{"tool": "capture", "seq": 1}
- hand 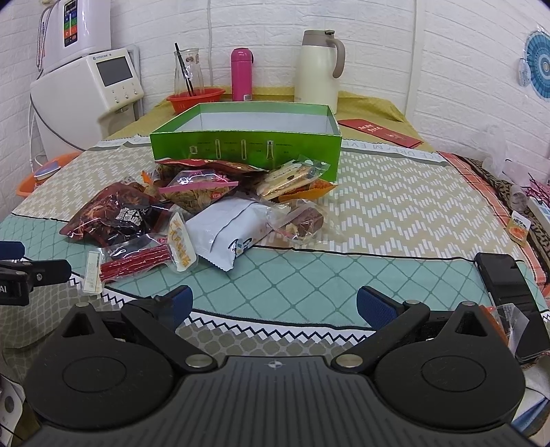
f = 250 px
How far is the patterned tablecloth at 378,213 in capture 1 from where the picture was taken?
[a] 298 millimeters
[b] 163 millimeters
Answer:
[a] 298 millimeters
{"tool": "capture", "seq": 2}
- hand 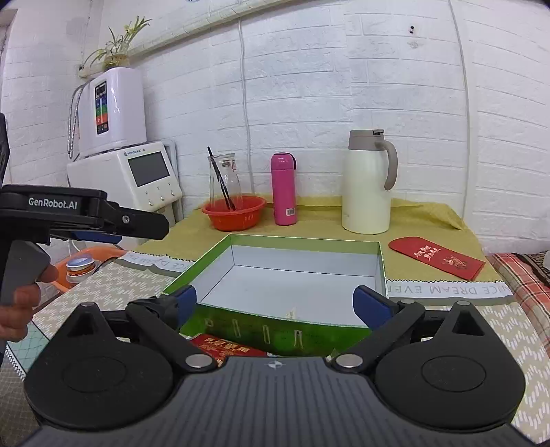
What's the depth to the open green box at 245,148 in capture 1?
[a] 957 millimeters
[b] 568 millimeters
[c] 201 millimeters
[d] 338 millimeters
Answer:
[d] 338 millimeters
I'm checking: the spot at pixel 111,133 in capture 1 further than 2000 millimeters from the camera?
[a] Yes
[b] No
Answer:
[b] No
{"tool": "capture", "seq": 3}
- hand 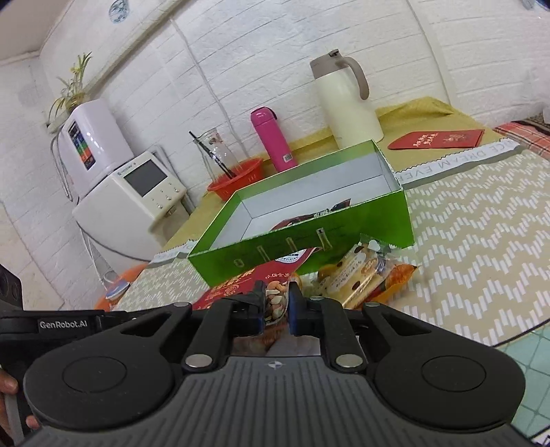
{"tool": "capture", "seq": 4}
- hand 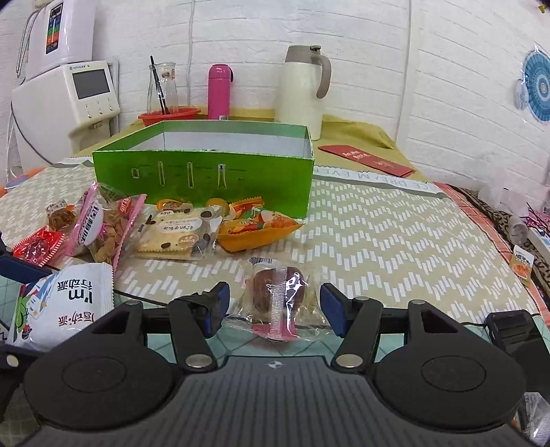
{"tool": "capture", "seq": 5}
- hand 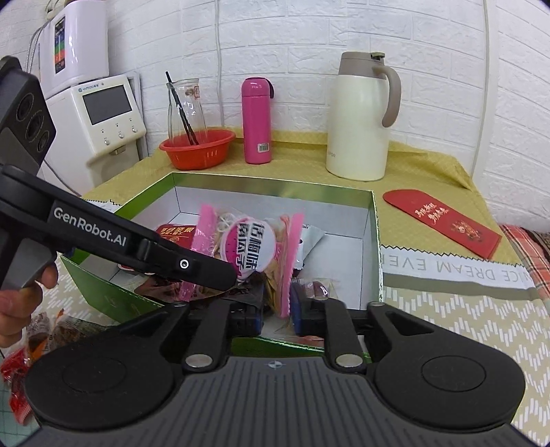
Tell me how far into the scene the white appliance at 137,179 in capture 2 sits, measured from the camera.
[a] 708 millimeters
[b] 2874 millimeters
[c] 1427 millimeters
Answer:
[a] 708 millimeters
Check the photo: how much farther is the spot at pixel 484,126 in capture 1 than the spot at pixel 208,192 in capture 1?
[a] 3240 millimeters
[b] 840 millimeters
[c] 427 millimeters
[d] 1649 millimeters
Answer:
[c] 427 millimeters
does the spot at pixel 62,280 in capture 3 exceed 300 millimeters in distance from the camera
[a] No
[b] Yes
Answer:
[b] Yes
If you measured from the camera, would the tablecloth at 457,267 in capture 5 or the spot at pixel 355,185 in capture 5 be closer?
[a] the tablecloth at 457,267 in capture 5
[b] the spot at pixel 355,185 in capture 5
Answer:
[a] the tablecloth at 457,267 in capture 5
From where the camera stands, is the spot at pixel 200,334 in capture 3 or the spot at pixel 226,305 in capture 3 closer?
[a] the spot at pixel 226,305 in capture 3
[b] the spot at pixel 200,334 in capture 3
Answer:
[b] the spot at pixel 200,334 in capture 3
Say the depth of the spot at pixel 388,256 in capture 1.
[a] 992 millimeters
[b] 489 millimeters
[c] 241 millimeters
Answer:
[c] 241 millimeters
